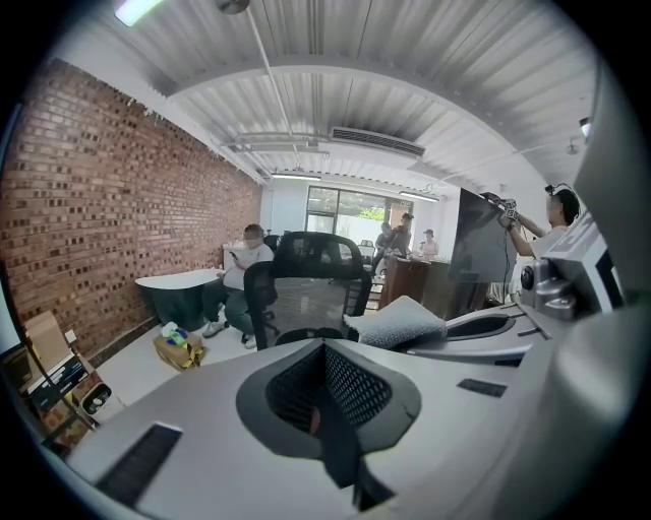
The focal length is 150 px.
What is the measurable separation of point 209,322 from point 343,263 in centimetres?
173.4

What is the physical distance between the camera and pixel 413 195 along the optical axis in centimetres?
306.5

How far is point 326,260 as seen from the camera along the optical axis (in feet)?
1.678

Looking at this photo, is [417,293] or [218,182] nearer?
[417,293]

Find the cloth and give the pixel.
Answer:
(401, 323)

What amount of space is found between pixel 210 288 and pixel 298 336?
4.291 ft

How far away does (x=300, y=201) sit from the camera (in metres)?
3.638

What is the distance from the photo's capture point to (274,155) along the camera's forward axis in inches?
100.89

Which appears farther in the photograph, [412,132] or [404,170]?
[404,170]

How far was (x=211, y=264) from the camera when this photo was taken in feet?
7.053

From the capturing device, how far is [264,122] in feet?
5.259

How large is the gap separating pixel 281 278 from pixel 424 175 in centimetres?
313.8

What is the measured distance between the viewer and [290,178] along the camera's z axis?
309.4cm

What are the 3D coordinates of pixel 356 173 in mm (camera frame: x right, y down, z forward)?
(714, -1947, 3186)

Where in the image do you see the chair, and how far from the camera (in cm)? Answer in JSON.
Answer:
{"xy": [309, 296], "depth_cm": 51.7}

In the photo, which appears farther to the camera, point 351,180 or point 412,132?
point 351,180

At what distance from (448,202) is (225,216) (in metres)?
4.981

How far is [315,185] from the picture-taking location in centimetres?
361.1

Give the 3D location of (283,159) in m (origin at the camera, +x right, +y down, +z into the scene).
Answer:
(-0.848, -2.011, 2.749)
